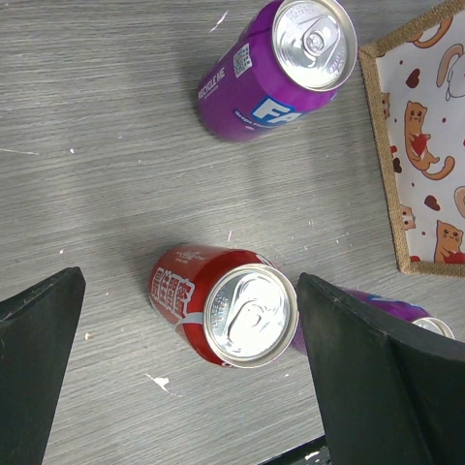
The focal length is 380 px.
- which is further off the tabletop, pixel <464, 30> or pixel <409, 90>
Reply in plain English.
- Of pixel <464, 30> and pixel <409, 90>, pixel <464, 30> is higher.
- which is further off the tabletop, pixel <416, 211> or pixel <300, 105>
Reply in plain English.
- Of pixel <416, 211> and pixel <300, 105>, pixel <300, 105> is higher.
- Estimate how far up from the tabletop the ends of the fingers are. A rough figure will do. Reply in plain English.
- The tool tip's height over the tabletop is 6 in.
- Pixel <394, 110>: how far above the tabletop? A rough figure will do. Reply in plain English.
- Pixel <394, 110> is 1 in above the tabletop.
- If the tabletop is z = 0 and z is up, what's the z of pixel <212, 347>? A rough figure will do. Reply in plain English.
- Relative to the tabletop, the height of pixel <212, 347> is 5 in.
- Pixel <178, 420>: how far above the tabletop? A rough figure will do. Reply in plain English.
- Relative to the tabletop, the height of pixel <178, 420> is 0 in.
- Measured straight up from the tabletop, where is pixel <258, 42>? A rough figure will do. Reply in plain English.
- Relative to the tabletop, the height of pixel <258, 42> is 4 in.
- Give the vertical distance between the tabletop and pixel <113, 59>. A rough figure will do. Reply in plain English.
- Relative to the tabletop, the height of pixel <113, 59> is 0 in.
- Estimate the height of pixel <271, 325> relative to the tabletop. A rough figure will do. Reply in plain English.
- Relative to the tabletop, the height of pixel <271, 325> is 5 in.
